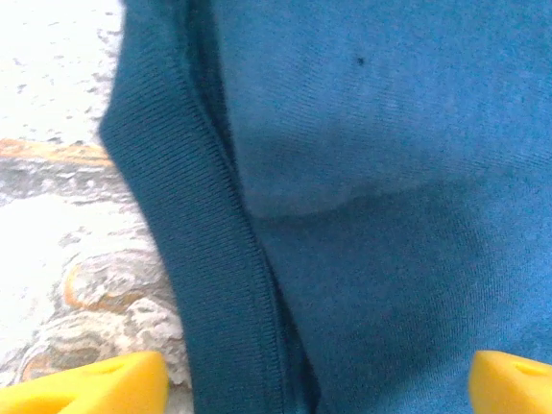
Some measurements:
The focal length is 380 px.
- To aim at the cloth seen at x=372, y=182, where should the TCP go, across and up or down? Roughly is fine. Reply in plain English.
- 1 cm right and 4 cm up, roughly.
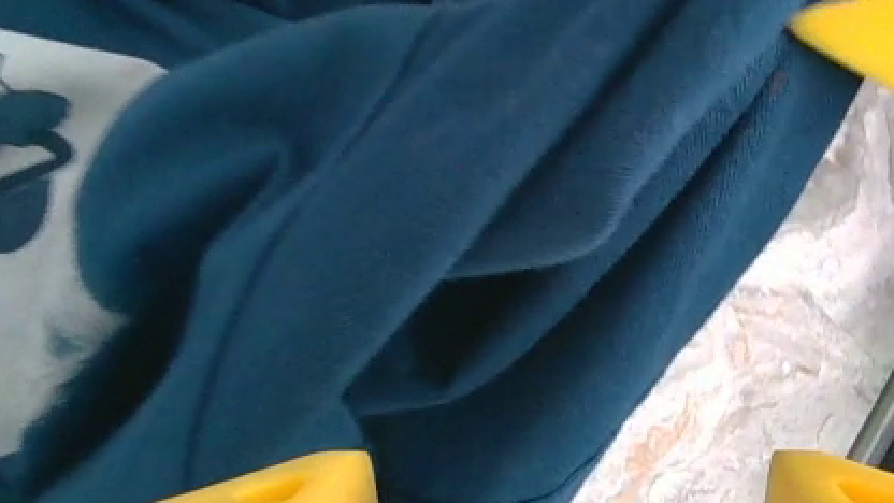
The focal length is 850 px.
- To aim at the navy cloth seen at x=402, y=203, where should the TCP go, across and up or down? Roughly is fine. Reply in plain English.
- 2 cm left and 2 cm up, roughly.
